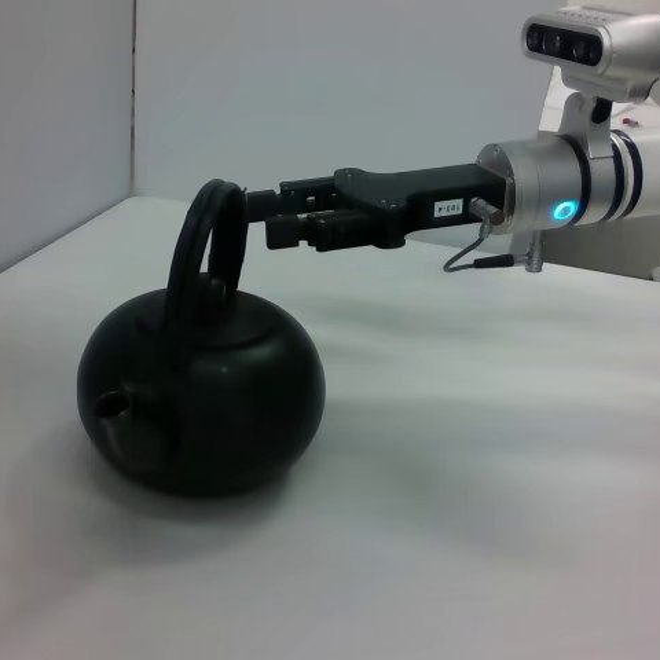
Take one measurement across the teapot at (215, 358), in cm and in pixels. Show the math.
True size: about 11.8 cm
Edges: (135, 297), (315, 433)
Size in pixels = sqrt((315 - 135)^2 + (433 - 297)^2) = 226 px
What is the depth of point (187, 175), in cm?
86.2
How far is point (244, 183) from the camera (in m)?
0.849
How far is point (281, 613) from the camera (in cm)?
36.5
